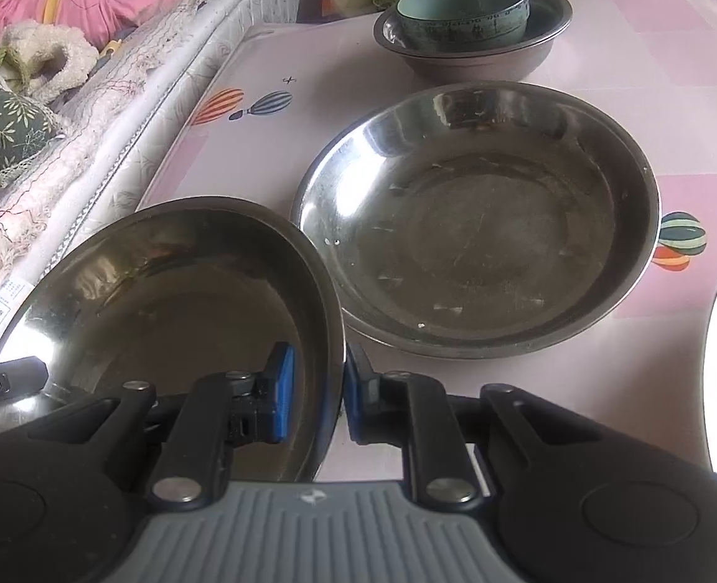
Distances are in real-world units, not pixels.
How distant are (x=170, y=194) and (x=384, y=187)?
0.192 meters

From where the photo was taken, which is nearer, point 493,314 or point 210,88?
point 493,314

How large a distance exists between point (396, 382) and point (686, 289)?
0.190 metres

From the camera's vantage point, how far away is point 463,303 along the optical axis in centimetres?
23.3

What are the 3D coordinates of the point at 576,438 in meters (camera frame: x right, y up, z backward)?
(0.038, -0.026, -0.073)

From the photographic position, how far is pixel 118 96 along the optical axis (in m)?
0.465

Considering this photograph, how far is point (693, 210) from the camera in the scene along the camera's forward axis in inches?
8.75

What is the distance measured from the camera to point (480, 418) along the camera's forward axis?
0.091 m

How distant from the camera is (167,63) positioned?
54.9 cm

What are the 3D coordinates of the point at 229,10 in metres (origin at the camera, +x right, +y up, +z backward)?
(-0.225, 0.503, -0.703)

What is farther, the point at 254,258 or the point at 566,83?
the point at 566,83

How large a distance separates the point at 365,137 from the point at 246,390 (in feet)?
0.747

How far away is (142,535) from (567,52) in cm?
43.5

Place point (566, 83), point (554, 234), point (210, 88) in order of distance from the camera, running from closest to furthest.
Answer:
point (554, 234) → point (566, 83) → point (210, 88)

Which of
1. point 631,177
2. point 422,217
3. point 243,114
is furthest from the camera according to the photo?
point 243,114

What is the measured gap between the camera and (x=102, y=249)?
0.652ft

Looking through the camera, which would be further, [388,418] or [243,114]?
[243,114]

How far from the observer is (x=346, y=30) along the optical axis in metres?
0.474

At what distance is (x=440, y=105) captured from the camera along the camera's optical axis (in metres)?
0.288

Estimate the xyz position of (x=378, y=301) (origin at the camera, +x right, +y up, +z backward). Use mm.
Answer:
(11, -5, -242)

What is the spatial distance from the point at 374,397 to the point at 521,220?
18.4 centimetres

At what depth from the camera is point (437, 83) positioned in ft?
1.131

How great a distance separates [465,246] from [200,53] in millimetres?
616
